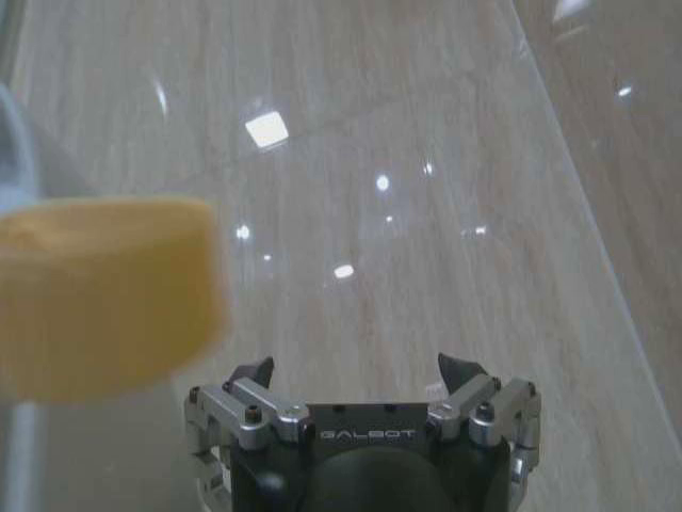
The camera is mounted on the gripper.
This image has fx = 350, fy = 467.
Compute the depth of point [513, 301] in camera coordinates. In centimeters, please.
Depth: 47.1 cm.

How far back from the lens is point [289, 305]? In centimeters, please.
Its depth is about 53.9 cm.

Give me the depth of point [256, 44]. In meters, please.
0.685 m or so.

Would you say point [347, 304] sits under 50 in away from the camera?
yes

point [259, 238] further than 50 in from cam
no

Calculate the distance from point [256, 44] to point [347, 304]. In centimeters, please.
Best guess: 44.9 cm.

